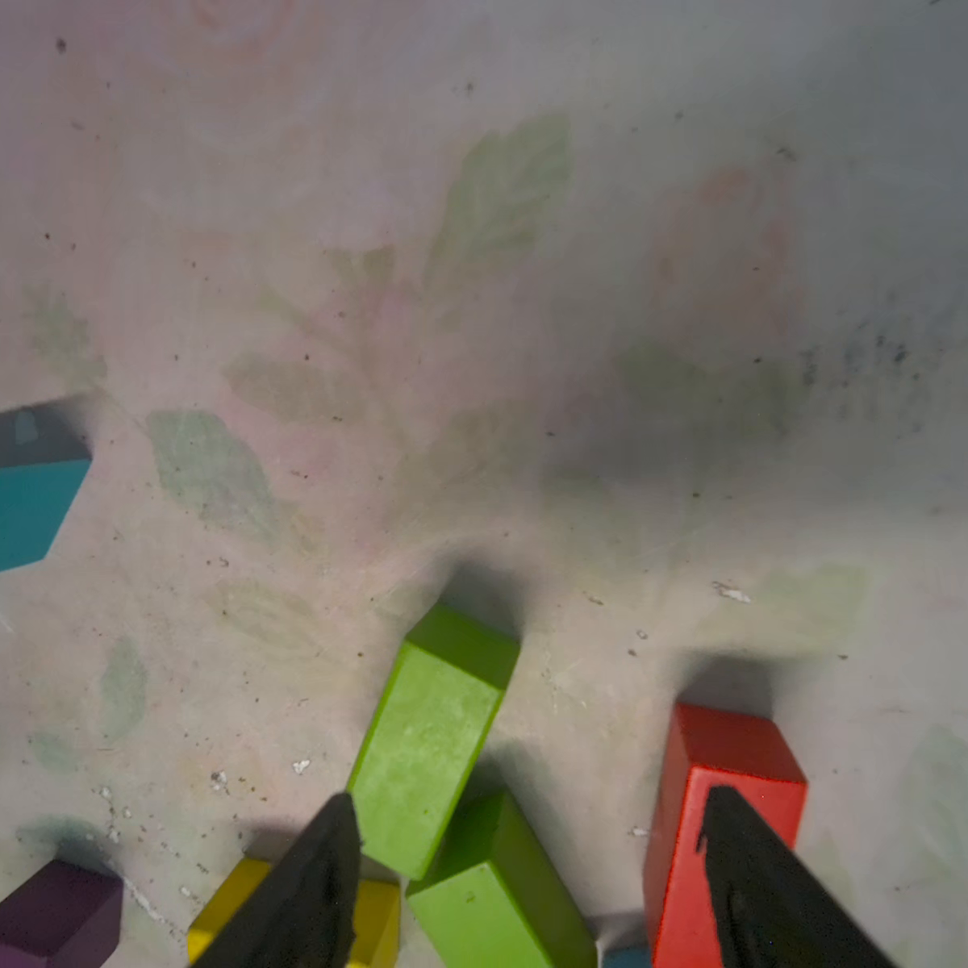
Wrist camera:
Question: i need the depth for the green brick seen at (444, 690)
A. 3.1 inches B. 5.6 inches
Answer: B.

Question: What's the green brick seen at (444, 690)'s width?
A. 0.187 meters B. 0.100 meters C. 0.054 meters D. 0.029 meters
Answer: D.

